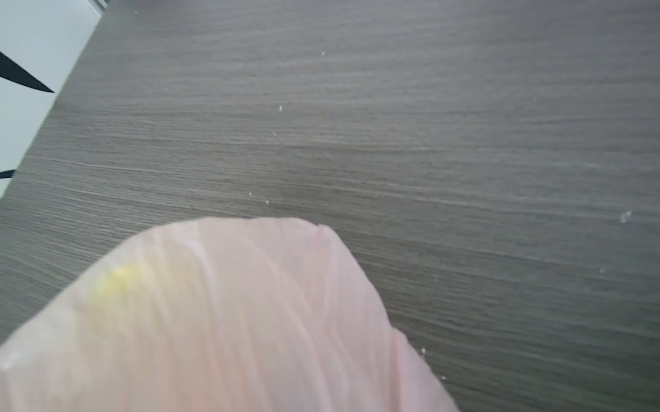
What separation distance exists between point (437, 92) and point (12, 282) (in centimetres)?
35.5

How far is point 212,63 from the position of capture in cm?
25.5

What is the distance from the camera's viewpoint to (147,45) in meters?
0.29

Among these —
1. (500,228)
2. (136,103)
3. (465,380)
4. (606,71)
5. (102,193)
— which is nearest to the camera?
(465,380)

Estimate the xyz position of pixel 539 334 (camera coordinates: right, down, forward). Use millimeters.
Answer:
(93, 54, 140)

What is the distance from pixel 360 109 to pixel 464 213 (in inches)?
3.67

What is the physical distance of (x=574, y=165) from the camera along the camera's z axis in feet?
0.55

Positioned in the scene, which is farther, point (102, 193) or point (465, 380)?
point (102, 193)

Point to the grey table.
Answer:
(482, 133)

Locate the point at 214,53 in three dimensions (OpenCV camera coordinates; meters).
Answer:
(-0.109, -0.133, 0.260)

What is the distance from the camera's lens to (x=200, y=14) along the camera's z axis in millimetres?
288

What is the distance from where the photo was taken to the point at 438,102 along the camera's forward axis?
0.644ft

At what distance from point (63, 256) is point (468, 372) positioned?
0.943ft

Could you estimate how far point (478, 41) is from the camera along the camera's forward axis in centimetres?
20.9

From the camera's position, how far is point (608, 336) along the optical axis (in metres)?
0.14

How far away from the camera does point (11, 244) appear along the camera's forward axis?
0.22 metres

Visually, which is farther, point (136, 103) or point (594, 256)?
point (136, 103)

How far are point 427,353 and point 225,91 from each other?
0.23 m
